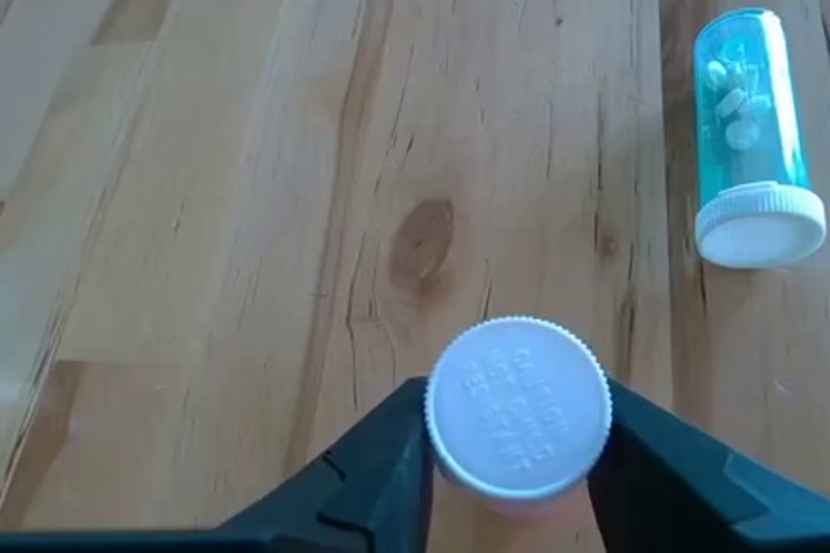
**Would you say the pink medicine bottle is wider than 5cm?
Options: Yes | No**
No

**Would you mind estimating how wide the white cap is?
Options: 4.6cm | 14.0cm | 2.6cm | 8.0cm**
2.6cm

